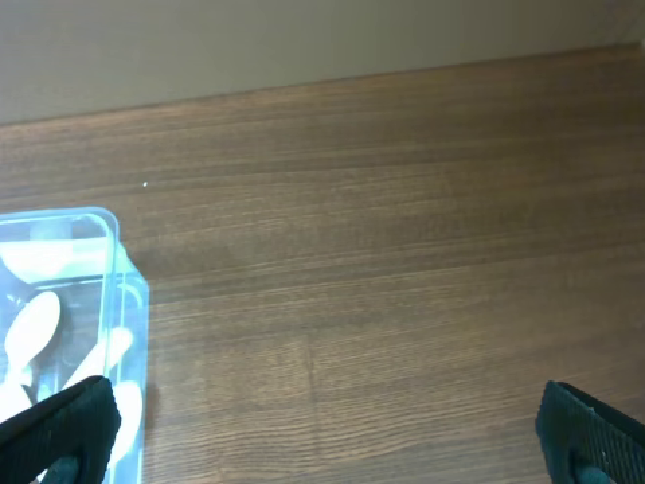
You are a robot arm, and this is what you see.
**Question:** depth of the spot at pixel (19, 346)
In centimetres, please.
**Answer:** 34.2 cm.

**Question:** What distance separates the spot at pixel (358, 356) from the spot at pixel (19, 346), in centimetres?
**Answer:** 26.8 cm.

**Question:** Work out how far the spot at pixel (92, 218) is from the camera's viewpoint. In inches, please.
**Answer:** 11.8 in.

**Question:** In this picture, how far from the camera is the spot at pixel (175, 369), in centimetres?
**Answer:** 35.2 cm.

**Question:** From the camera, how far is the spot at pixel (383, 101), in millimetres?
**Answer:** 489 mm.

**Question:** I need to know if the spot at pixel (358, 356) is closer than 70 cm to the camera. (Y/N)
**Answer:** Y.

